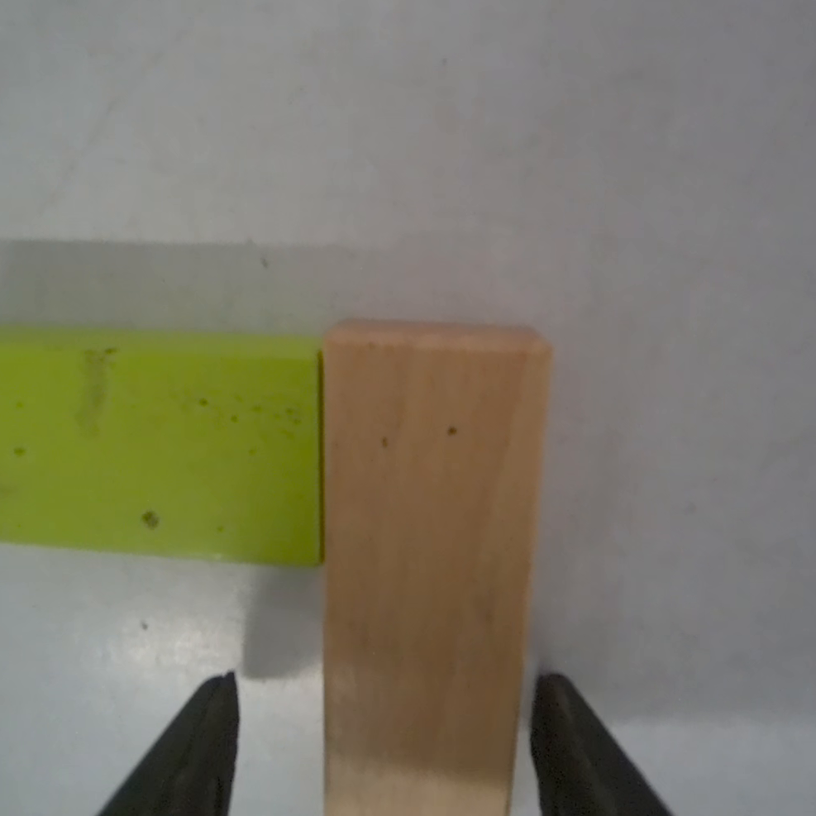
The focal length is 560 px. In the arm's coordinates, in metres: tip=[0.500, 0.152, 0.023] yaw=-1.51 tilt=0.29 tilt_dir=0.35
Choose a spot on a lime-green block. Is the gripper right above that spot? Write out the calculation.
Lime-green block: pixel (118, 444)
Going straight down, the gripper lands at: (387, 706)
Error right in the picture ≈ -0.037 m
Error up in the picture ≈ 0.045 m
Picture right, in the arm's axes = (cos(yaw), sin(yaw)) = (cos(-1.51), sin(-1.51)) = (0.061, -0.998)
Picture up, in the arm's axes = (-sin(yaw), cos(yaw)) = (0.998, 0.061)
Move = error right * picture right + error up * picture up = -0.037 * (0.061, -0.998) + 0.045 * (0.998, 0.061) = (0.043, 0.040) m
New position = tip + move = (0.500, 0.152) + (0.043, 0.040) = (0.543, 0.192) m
Distance to move = sqrt(0.043^2 + 0.040^2) = 0.059 m
Lined up (within 0.02 m)? 0.059 >= 0.02, so no
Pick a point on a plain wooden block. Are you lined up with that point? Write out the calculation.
Plain wooden block: pixel (429, 582)
Going straight down, the gripper lands at: (387, 706)
Error right in the picture ≈ 0.006 m
Error up in the picture ≈ 0.029 m
Picture right, in the arm's axes = (cos(yaw), sin(yaw)) = (cos(-1.51), sin(-1.51)) = (0.061, -0.998)
Picture up, in the arm's axes = (-sin(yaw), cos(yaw)) = (0.998, 0.061)
Move = error right * picture right + error up * picture up = 0.006 * (0.061, -0.998) + 0.029 * (0.998, 0.061) = (0.029, -0.004) m
New position = tip + move = (0.500, 0.152) + (0.029, -0.004) = (0.529, 0.148) m
Distance to move = sqrt(0.029^2 + (-0.004)^2) = 0.029 m
Lined up (within 0.02 m)? 0.029 >= 0.02, so no
